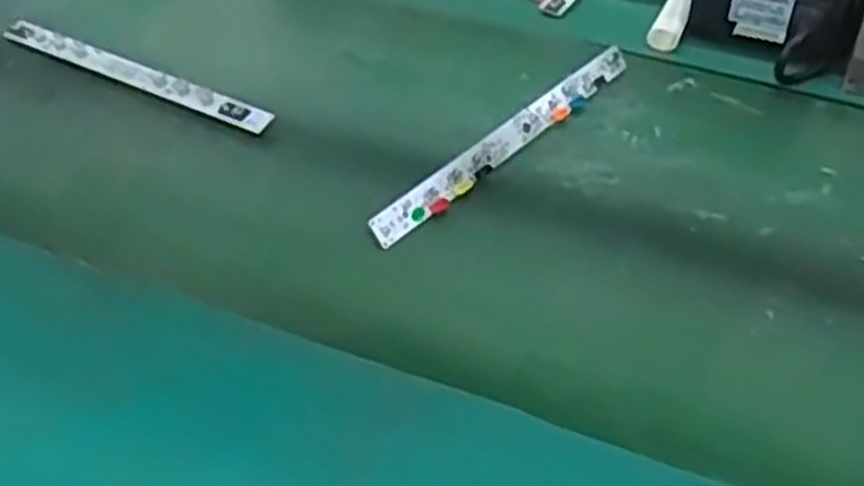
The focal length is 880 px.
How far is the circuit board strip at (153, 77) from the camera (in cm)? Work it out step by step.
Edges: (9, 27), (267, 125)
Physical size ≈ 22.4 cm
Size in the image = √((267 − 9)² + (125 − 27)²) = 276 px
Distance = focal length × physical size / size in the image = 880 × 22.4 / 276 = 71.4 cm
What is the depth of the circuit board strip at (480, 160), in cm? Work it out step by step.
Edges: (373, 238), (624, 58)
Physical size ≈ 22.8 cm
Size in the image = √((624 − 373)² + (238 − 58)²) = 309 px
Distance = focal length × physical size / size in the image = 880 × 22.8 / 309 = 64.9 cm
